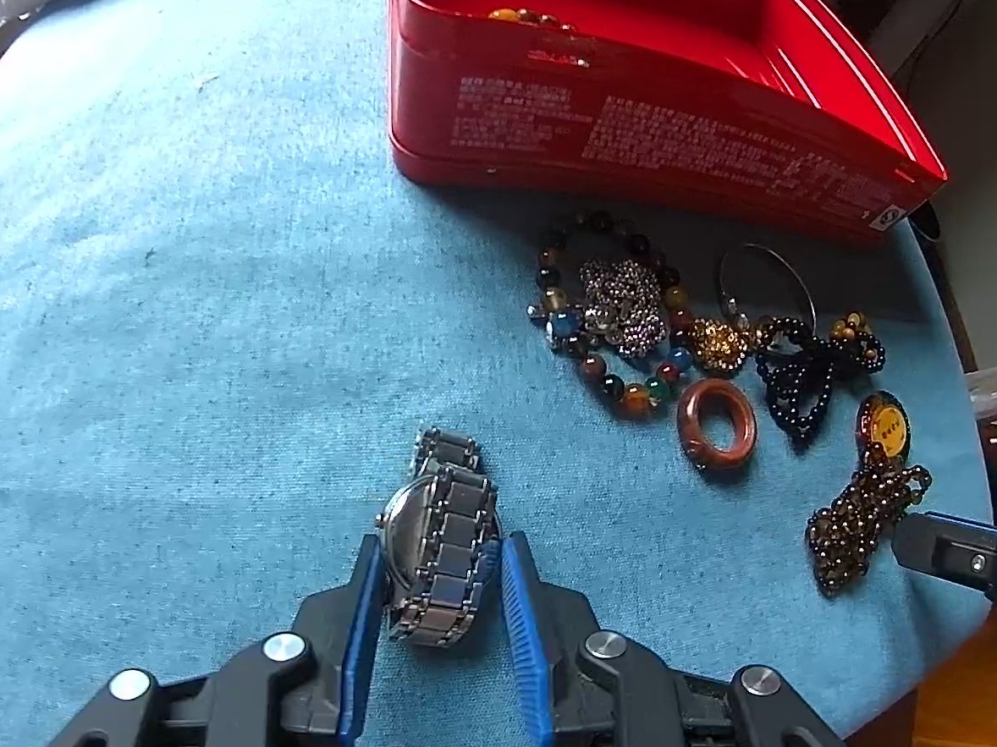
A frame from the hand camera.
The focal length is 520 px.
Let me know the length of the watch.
5.3 cm
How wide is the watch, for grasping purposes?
2.8 cm
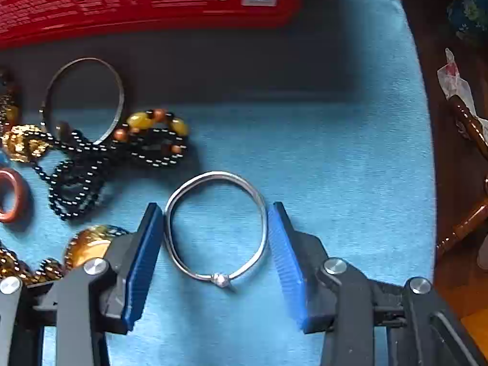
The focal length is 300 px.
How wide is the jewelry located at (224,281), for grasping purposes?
4.9 cm
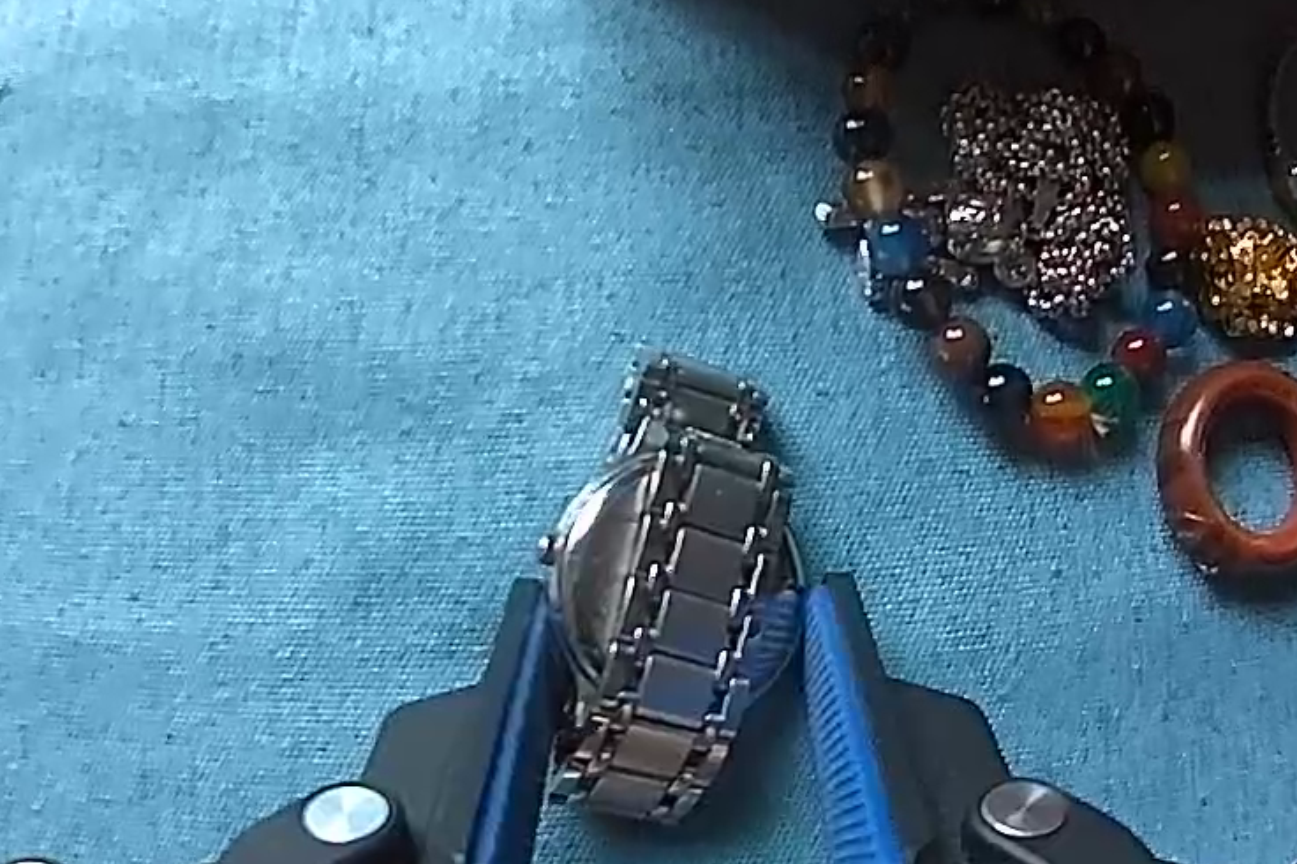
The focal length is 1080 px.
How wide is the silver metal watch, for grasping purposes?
2.5 cm
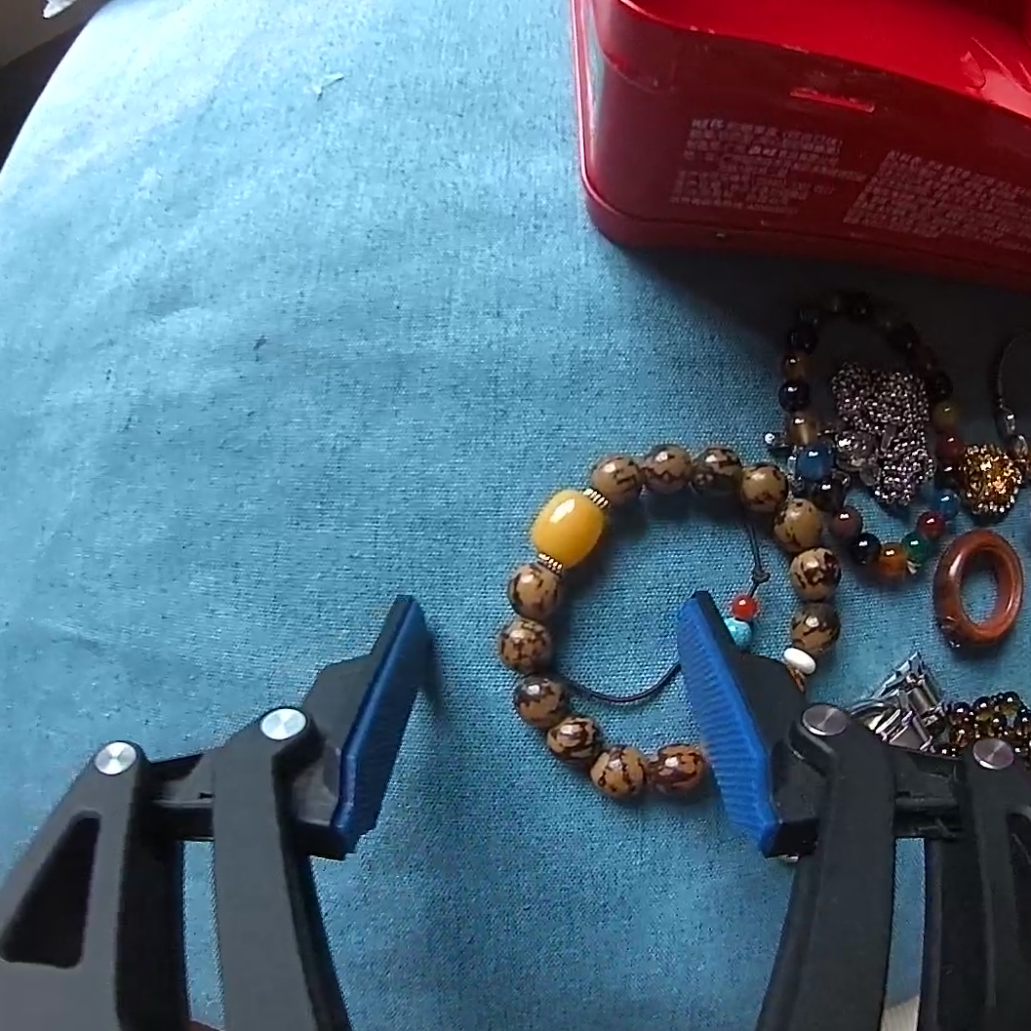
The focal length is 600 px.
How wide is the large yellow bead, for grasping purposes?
1.3 cm
